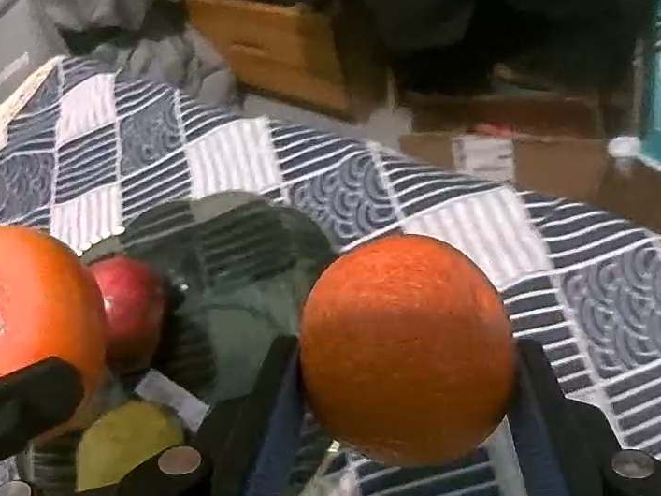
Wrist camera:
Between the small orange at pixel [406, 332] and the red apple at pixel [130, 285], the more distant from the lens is the red apple.
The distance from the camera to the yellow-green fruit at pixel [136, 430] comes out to 0.266 m.
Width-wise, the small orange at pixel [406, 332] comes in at 0.040 m.
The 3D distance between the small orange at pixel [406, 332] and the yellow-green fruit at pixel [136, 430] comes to 0.239 m.
